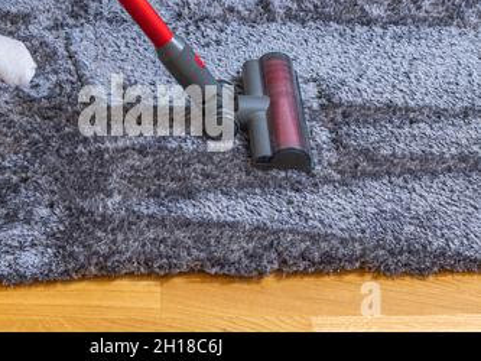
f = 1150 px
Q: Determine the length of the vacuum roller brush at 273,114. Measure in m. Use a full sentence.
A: The overall length of the vacuum roller brush at 273,114 works out to 0.221 metres.
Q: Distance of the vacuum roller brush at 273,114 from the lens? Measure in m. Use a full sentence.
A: The vacuum roller brush at 273,114 is at a depth of 2.192 metres.
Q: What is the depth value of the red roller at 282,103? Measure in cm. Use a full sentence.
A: The red roller at 282,103 is at a depth of 220.2 centimetres.
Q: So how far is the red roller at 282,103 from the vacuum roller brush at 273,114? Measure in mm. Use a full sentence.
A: The vacuum roller brush at 273,114 lies at a distance from the red roller at 282,103 of about 30 millimetres.
